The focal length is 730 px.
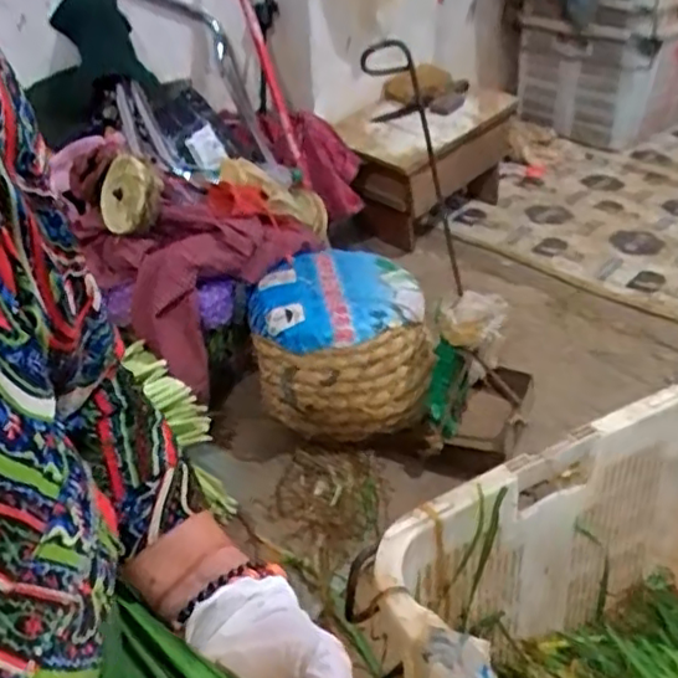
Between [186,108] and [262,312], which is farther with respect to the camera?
[186,108]

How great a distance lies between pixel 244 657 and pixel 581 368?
4.345 feet

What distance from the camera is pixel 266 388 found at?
128.3 cm

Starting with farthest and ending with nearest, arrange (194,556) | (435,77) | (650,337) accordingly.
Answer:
1. (435,77)
2. (650,337)
3. (194,556)

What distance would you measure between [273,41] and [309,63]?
0.367 feet

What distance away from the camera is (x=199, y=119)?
1.462m

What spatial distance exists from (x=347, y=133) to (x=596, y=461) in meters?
1.221

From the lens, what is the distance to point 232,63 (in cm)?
163.5

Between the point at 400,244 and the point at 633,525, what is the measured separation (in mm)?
1253

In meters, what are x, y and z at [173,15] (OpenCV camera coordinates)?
(-0.356, -0.695, 1.560)

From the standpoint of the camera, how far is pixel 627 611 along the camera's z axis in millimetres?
921

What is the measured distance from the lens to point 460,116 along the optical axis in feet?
6.241

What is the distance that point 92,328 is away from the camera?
1.048 feet

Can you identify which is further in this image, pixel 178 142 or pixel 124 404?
pixel 178 142

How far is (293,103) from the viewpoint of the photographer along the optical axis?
1772mm

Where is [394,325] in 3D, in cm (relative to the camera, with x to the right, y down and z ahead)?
(9.0, -2.1, 118.4)

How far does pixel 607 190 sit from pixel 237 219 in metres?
1.663

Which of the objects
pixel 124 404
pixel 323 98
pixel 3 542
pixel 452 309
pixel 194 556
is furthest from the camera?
pixel 323 98

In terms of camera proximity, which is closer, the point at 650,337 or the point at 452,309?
the point at 452,309

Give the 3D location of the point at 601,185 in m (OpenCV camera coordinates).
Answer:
(0.915, -0.534, 2.529)

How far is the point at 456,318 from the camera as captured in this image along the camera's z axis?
1226 mm

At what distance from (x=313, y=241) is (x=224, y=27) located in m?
0.545

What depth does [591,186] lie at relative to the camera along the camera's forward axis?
2525 mm
